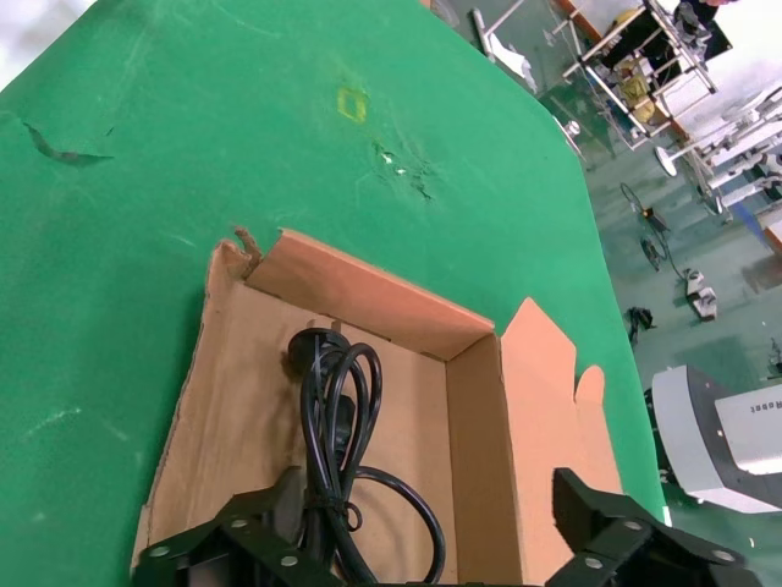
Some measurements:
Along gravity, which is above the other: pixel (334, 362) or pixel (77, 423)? Pixel (334, 362) is higher.
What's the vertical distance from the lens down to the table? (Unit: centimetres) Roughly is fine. The camera is at 26 cm.
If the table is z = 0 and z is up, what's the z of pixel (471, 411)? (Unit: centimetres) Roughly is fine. It's 2 cm up.
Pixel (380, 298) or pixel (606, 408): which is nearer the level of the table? It's pixel (606, 408).
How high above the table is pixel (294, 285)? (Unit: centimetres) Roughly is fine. Its height is 2 cm.
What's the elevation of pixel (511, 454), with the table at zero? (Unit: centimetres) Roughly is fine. Its height is 5 cm.
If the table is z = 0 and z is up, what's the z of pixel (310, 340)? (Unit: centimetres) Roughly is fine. Its height is 3 cm.
